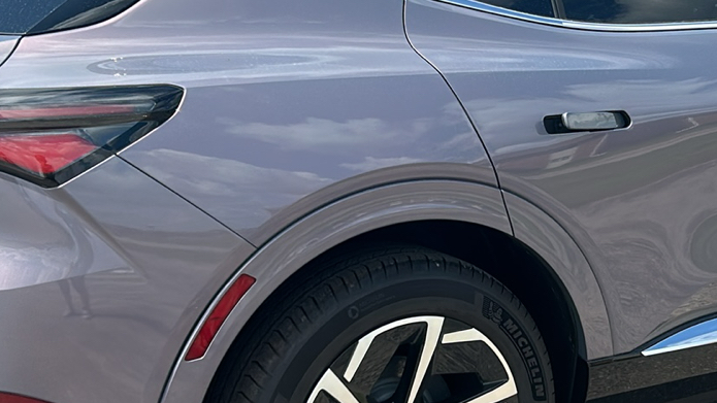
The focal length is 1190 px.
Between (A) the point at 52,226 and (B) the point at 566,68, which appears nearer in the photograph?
(A) the point at 52,226

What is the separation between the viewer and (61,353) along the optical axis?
2.32 metres

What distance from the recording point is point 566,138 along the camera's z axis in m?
2.65

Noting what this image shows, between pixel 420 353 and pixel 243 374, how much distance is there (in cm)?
38

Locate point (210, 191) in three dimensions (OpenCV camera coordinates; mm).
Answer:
(-276, -19, 2332)

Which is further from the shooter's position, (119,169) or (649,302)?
(649,302)

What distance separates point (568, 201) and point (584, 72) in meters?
0.30

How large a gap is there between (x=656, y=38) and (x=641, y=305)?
650 mm

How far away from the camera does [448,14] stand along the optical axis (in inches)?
105

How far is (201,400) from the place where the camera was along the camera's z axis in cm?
244

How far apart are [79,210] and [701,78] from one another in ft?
4.80

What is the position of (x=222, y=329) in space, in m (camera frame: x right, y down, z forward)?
(-0.26, 0.25, 2.40)

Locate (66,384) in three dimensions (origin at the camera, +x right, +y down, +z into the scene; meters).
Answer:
(-0.54, 0.35, 2.35)

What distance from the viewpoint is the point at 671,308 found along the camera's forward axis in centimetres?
287

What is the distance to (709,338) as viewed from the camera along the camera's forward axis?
292 cm

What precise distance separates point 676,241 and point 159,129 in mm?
1260

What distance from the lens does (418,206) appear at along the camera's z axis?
2.51 meters

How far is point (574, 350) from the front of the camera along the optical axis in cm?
284

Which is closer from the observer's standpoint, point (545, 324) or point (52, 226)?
point (52, 226)

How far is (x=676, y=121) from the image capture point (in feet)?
9.02

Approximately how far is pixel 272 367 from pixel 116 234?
412 mm
